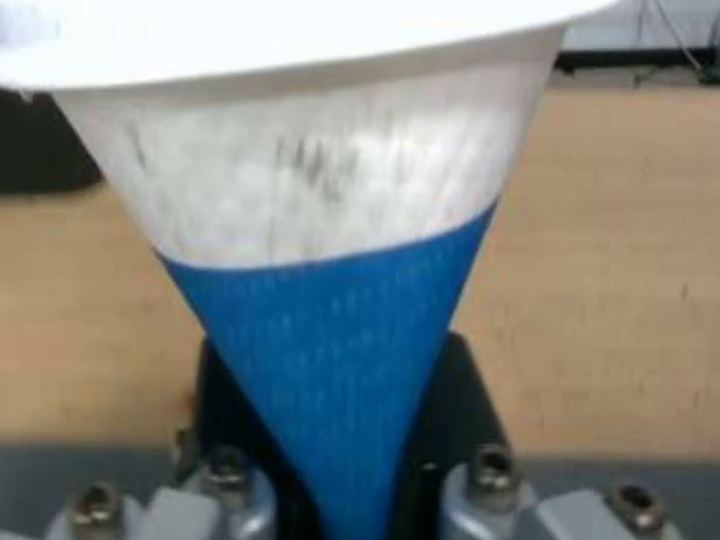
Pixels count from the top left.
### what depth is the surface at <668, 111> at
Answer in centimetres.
39.9 cm.

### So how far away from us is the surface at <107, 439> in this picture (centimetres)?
21.0 cm.

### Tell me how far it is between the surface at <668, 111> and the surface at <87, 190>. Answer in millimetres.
318 mm.

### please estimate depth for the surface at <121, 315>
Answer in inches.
9.9 in.

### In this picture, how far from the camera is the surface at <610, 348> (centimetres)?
25.8 cm.

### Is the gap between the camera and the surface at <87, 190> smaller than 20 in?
Yes.

